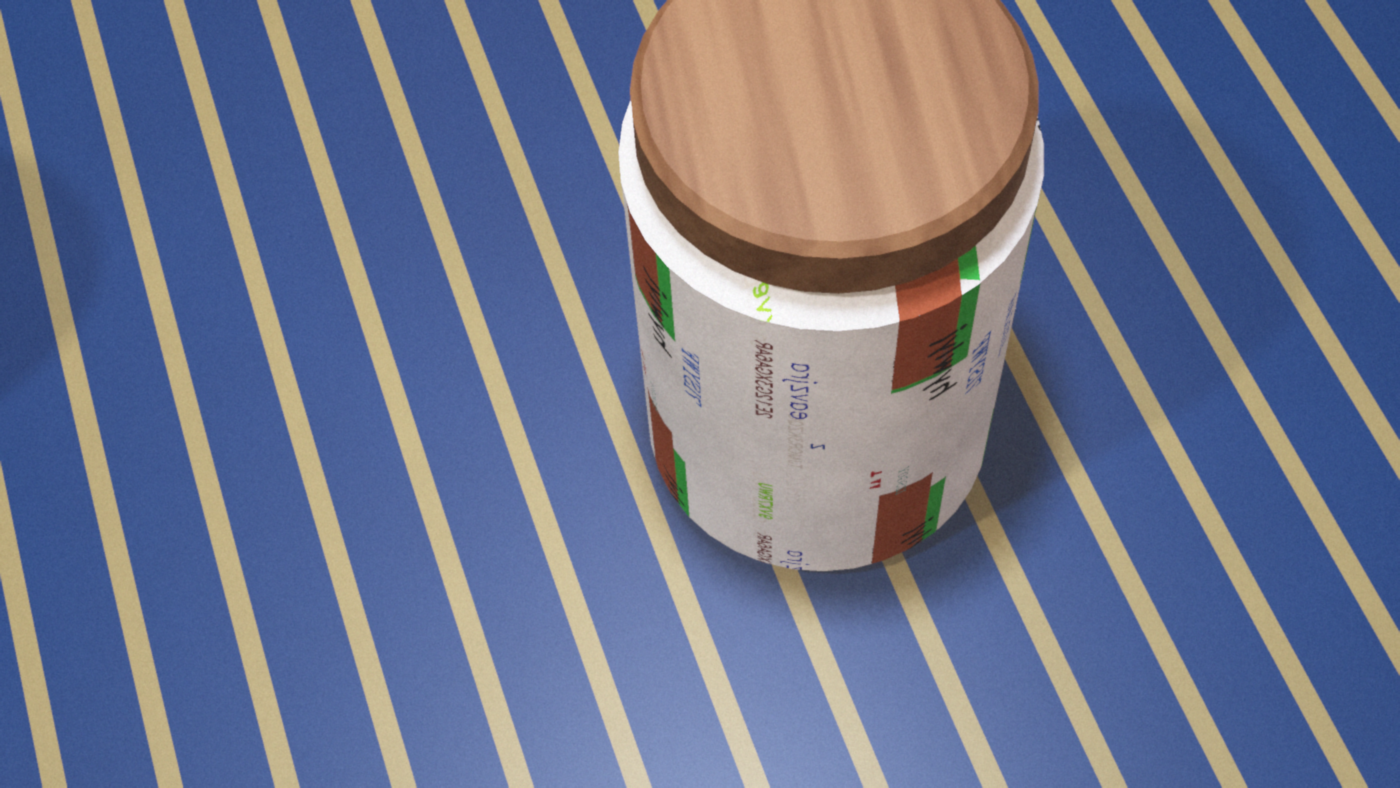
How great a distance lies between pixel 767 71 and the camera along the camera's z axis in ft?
1.110

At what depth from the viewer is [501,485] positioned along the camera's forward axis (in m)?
0.444

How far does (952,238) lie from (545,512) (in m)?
0.147

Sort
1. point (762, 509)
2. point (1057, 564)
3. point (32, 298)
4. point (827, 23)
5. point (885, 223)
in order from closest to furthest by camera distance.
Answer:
point (885, 223) < point (827, 23) < point (762, 509) < point (1057, 564) < point (32, 298)

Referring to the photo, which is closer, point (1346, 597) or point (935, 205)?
point (935, 205)

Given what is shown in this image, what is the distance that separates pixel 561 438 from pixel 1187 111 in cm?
17.9

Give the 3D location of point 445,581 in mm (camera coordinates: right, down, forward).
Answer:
(-56, 42, 433)

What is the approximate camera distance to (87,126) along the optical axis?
1.632 ft

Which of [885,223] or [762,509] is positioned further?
[762,509]

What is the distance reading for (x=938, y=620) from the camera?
425 millimetres

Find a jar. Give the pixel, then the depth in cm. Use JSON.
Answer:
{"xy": [827, 261], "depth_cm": 32.3}

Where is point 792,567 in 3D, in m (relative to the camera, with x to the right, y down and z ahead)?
(0.020, 0.038, 0.425)

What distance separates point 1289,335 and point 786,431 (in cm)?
15.1

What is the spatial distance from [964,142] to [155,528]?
0.704ft

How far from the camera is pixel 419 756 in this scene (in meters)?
0.414

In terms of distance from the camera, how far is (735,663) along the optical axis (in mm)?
422

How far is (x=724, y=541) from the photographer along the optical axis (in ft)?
1.403

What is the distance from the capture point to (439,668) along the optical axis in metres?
0.423
